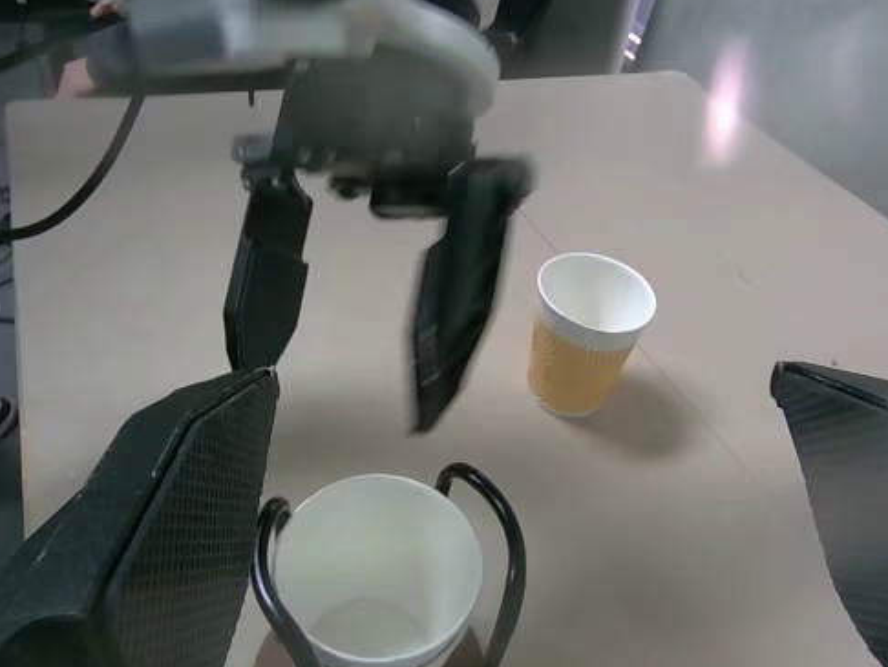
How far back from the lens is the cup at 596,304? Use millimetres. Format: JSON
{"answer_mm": 452}
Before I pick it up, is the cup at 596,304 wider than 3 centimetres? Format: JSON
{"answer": true}
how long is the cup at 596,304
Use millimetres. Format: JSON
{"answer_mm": 101}
